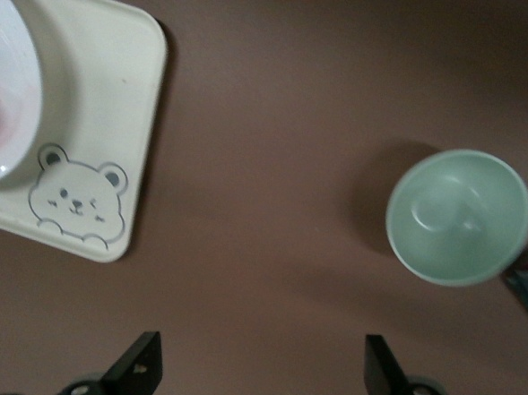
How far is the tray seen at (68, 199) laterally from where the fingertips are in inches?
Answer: 9.3 inches to the left.
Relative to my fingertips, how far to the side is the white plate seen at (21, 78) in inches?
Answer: 10.4 inches to the left.
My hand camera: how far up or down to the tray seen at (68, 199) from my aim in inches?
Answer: 2.1 inches up.
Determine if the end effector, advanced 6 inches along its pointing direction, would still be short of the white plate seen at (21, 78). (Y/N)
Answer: Y.
